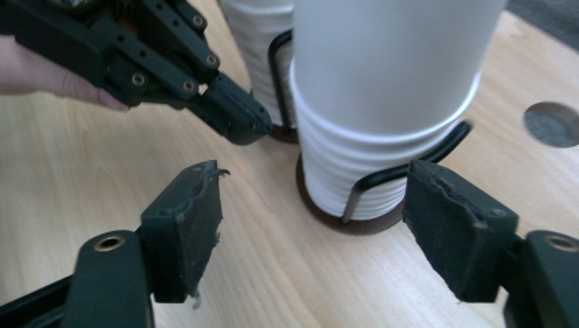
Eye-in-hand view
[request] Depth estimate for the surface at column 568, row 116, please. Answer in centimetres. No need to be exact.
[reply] About 27cm.
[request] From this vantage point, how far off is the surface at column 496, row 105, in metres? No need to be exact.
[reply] Close to 0.29m.
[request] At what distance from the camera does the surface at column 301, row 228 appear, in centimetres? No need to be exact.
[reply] Roughly 26cm.
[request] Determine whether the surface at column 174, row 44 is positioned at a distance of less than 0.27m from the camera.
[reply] Yep.
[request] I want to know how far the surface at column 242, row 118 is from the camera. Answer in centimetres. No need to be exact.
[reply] Looks like 16cm.
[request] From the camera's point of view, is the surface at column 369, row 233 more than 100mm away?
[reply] Yep.
